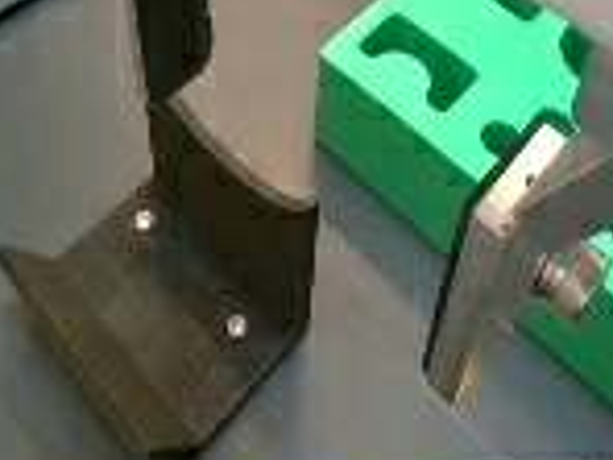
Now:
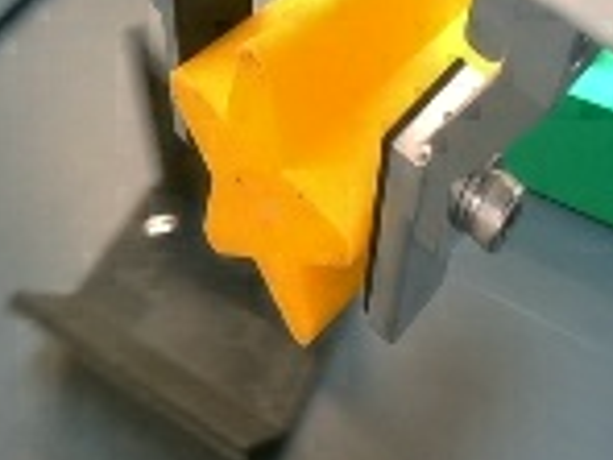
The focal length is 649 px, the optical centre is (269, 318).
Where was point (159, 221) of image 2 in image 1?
[143, 216]
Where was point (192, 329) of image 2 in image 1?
[147, 324]
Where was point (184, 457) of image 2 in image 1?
[114, 435]
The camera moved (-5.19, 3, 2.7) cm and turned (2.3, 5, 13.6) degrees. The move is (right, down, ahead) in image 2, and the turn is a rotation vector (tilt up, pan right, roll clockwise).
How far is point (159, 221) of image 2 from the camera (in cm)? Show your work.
In image 1: (143, 216)
Lens distortion: small, but non-square pixels can throw off triangulation
Depth ≈ 32.8 cm
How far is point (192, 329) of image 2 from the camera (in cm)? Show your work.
In image 1: (147, 324)
Lens distortion: small
With the camera's turn undone = (147, 324) rotated by (-2.3, -5, -13.6) degrees = (96, 386)
Shift in x = 96 - 192 = -96 px
Pixels from centre = 96 - 269 = -173 px
Depth = (focal length × move right - pixels from centre × move ahead) / shift = (649 × (-5.19) - (-173) × 2.7) / (-96) = (-3368.31 - (-467.1)) / (-96) = -2901.21 / (-96) = 30.2 cm
